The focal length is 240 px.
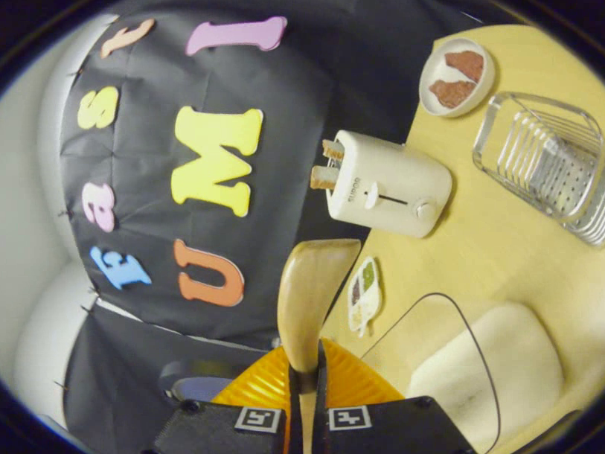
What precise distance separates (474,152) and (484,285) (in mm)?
218

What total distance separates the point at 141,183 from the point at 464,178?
2.945 ft

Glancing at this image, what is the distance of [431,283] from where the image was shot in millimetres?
331

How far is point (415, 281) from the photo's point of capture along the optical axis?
0.380 meters

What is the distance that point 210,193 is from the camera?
69.2 centimetres

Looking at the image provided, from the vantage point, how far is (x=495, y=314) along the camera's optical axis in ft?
0.589

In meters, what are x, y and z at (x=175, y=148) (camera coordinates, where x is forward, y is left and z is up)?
(0.633, 0.391, 0.286)

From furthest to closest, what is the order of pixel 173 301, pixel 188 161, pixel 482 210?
1. pixel 173 301
2. pixel 188 161
3. pixel 482 210

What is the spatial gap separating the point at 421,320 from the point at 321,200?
1.472 ft

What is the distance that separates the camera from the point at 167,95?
1.765ft

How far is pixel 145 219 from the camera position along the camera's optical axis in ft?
2.439

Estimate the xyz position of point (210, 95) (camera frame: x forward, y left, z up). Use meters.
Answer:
(0.543, 0.258, 0.429)

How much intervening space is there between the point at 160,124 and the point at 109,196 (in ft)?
1.293

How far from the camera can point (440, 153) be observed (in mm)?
373

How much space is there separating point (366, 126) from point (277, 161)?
26.4 centimetres

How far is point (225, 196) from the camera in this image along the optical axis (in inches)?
27.30

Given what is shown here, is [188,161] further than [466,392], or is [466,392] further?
[188,161]

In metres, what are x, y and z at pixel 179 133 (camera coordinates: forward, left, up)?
(0.608, 0.371, 0.331)

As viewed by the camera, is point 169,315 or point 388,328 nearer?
point 388,328

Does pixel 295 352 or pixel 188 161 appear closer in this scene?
pixel 295 352

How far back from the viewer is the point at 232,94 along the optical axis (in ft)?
1.775

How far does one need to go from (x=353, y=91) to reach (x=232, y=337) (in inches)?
44.70

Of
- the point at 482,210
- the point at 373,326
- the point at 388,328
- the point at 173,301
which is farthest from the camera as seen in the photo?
the point at 173,301
